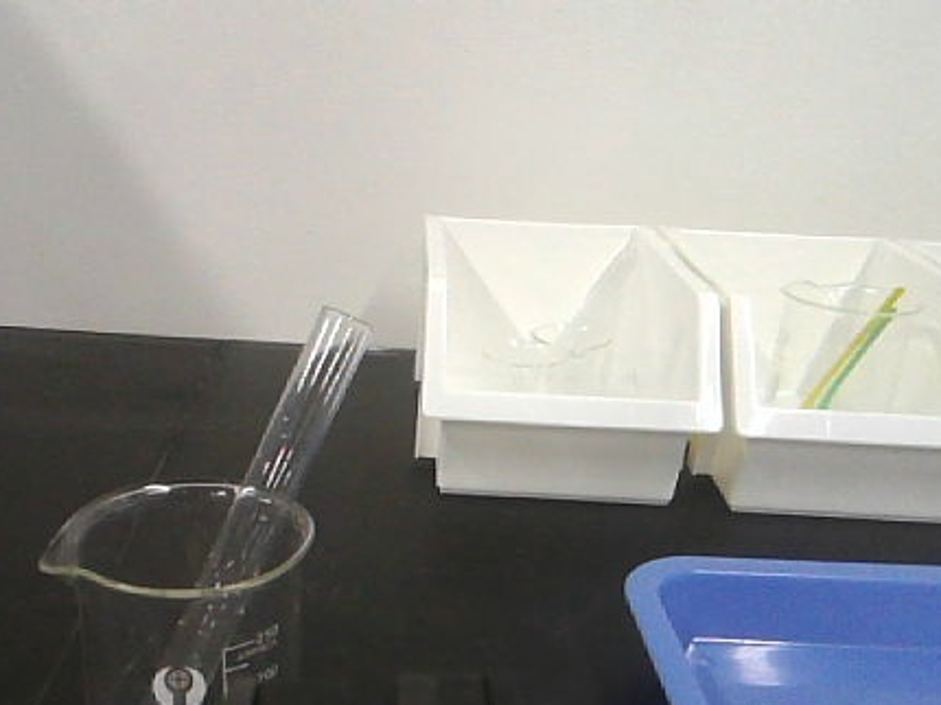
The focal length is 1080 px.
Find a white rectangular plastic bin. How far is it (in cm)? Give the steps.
Pixel: (596, 425)
Opposite edges: (419, 353), (718, 368)
Span in the image = √((718 − 419)² + (368 − 353)²) = 299 px
True span ≈ 15.4 cm
Distance from the camera = focal length × true span ÷ span in the image = 1080 × 15.4 ÷ 299 = 55.6 cm
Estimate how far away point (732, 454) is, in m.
0.580
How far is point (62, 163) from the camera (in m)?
0.796
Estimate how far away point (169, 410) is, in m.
0.697
